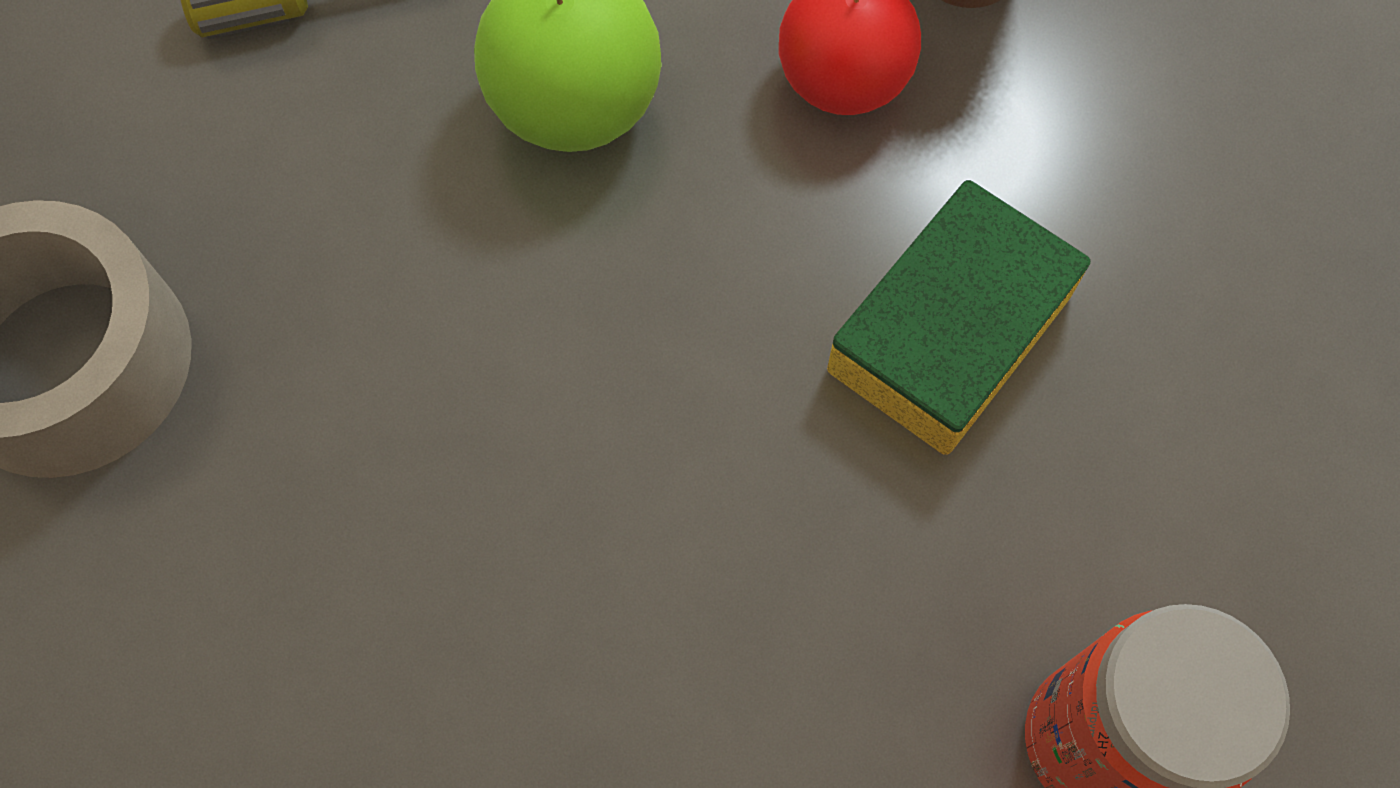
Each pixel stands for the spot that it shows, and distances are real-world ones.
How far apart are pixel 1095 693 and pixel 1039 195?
0.26m

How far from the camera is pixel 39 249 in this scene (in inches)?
22.19

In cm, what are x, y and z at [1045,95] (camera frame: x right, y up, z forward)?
(16.3, 14.1, 63.1)

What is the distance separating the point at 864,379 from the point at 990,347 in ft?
0.17

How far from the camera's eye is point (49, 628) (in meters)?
0.54

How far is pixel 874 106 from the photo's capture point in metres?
0.60

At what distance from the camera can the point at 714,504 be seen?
0.56 metres

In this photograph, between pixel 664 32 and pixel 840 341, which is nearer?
pixel 840 341

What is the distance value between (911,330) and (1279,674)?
19.7cm

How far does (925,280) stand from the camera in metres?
0.56

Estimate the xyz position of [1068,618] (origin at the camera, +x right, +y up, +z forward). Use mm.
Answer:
(148, -90, 537)

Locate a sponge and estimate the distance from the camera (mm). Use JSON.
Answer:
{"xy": [956, 315], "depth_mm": 551}

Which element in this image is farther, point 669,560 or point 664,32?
point 664,32

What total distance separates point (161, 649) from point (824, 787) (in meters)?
0.27

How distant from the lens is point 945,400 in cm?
53.6

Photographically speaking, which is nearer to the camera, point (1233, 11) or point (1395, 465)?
point (1395, 465)

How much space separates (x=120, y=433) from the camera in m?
0.55

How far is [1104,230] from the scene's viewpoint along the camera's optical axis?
60.3 centimetres
